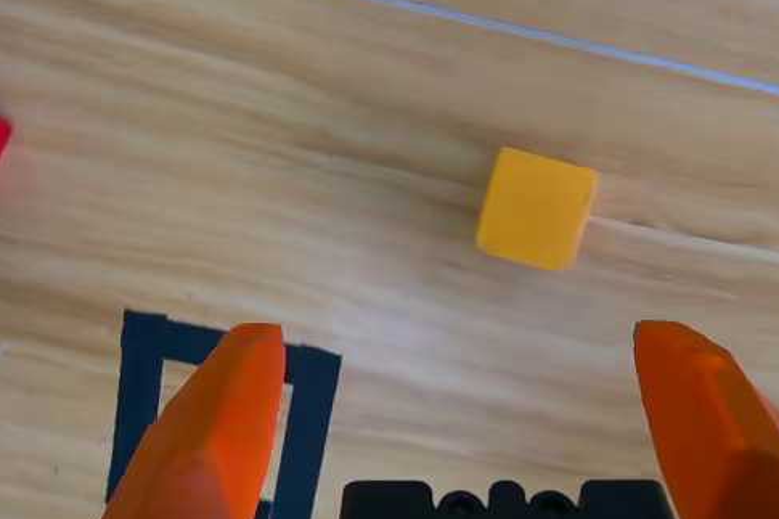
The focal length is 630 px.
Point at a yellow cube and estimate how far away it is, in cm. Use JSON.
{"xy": [540, 198], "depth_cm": 23.4}
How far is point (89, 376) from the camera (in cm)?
29.6
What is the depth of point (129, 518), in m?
0.09
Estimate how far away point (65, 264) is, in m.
0.28
